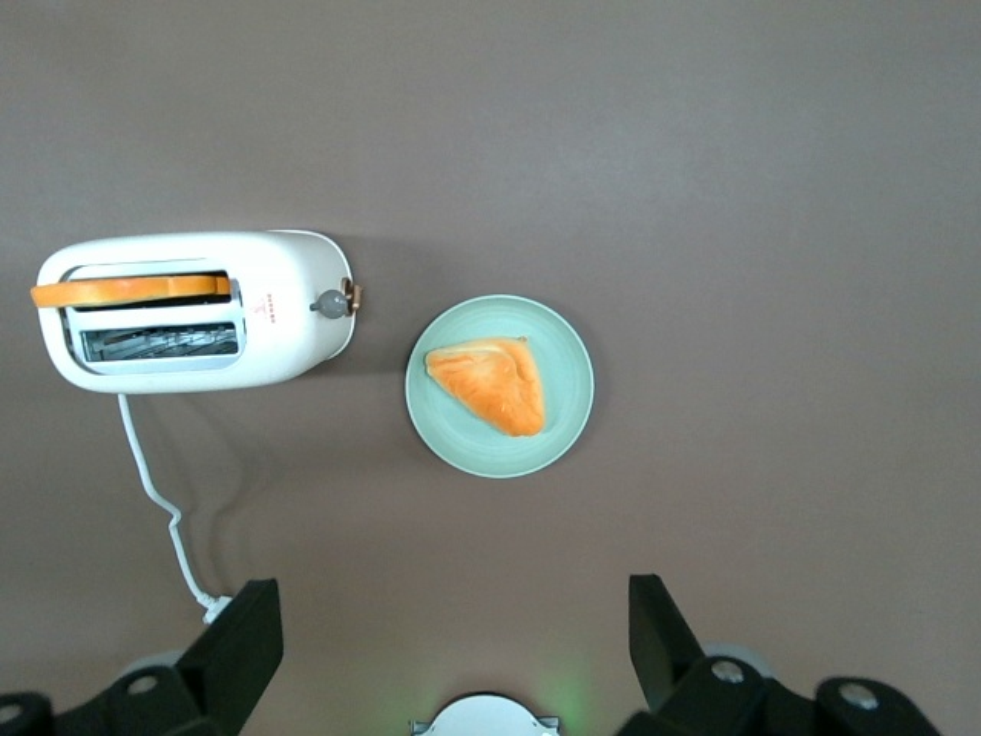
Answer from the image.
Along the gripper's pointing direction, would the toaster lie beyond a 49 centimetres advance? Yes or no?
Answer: no
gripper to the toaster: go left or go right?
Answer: Looks like left.
